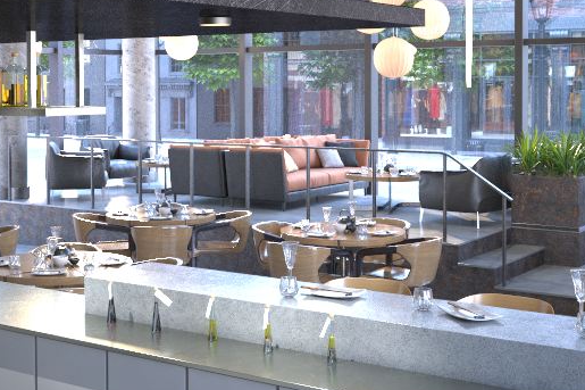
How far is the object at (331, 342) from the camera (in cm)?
405.0
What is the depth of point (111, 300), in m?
4.731
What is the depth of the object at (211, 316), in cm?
443.2
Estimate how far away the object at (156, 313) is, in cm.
459.4
